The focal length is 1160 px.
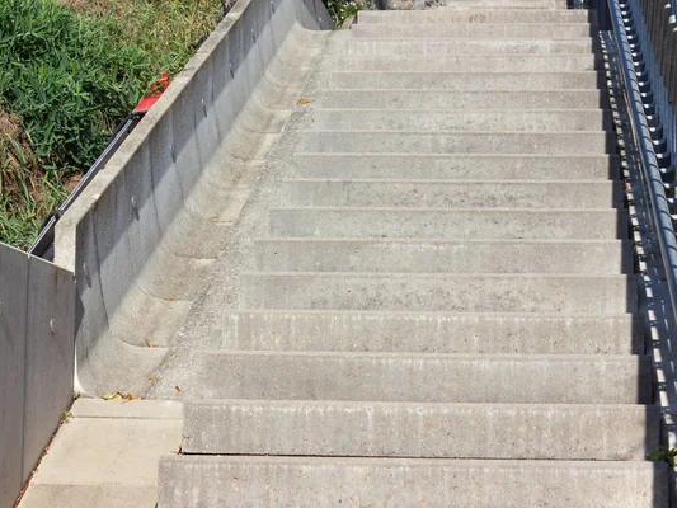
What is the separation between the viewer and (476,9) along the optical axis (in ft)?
34.5

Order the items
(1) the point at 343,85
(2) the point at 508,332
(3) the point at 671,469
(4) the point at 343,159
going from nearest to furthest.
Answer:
(3) the point at 671,469 < (2) the point at 508,332 < (4) the point at 343,159 < (1) the point at 343,85

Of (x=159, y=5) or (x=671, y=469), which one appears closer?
(x=671, y=469)

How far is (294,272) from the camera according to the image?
242 inches

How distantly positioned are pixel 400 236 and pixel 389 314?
3.56ft

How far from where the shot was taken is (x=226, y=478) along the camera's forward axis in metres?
4.74

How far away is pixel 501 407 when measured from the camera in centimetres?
491

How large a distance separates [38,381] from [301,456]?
3.96 feet

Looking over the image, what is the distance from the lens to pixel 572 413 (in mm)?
4858

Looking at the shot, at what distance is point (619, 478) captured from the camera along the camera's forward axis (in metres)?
4.56

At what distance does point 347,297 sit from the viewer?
234 inches

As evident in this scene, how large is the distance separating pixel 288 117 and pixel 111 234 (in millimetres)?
3188

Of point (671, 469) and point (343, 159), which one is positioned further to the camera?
point (343, 159)

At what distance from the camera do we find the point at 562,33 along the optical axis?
31.8 ft

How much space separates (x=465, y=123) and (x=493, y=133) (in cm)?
51

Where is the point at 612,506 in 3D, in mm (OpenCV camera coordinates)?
(1074, 987, 4547)

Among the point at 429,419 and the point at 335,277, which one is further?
the point at 335,277

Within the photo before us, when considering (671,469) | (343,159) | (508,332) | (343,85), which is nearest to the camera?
(671,469)

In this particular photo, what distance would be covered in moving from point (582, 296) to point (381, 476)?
1636 millimetres

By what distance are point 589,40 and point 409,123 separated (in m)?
2.12

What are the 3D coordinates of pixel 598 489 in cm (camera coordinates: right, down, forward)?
(102, 93, 457)

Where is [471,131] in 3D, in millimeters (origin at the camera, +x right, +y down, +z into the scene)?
(896, -824, 7795)

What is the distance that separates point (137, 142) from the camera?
21.4ft
